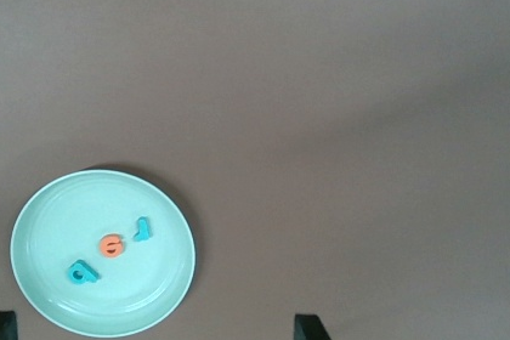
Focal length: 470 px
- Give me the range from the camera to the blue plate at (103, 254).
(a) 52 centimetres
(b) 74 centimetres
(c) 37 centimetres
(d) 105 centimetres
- a
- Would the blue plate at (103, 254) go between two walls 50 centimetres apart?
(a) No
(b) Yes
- b
